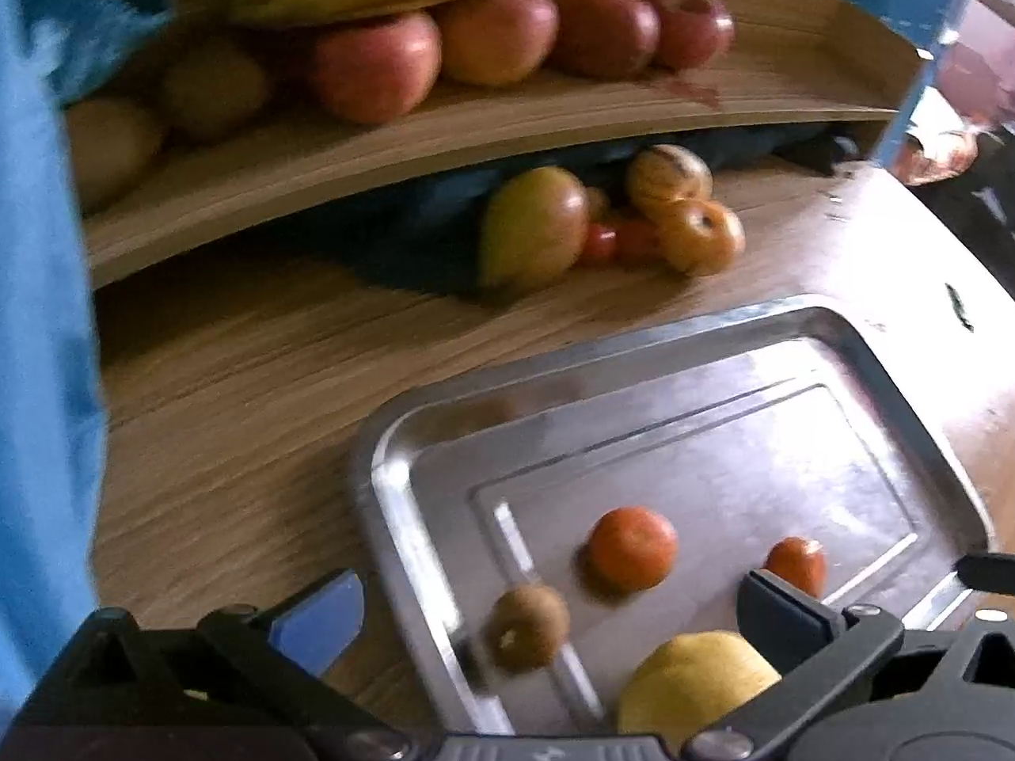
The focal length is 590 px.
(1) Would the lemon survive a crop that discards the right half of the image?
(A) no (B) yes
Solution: A
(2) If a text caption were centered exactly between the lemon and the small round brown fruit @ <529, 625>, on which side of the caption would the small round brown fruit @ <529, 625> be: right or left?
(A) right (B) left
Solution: B
